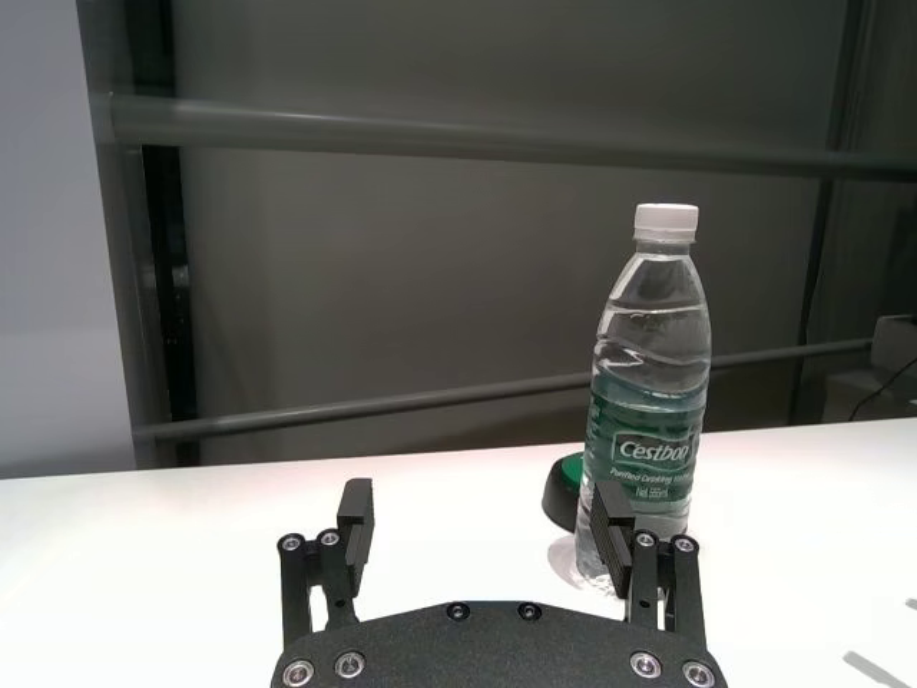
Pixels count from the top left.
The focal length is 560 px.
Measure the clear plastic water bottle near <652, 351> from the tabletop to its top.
8.7 inches

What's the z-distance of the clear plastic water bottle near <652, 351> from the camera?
11.4 inches

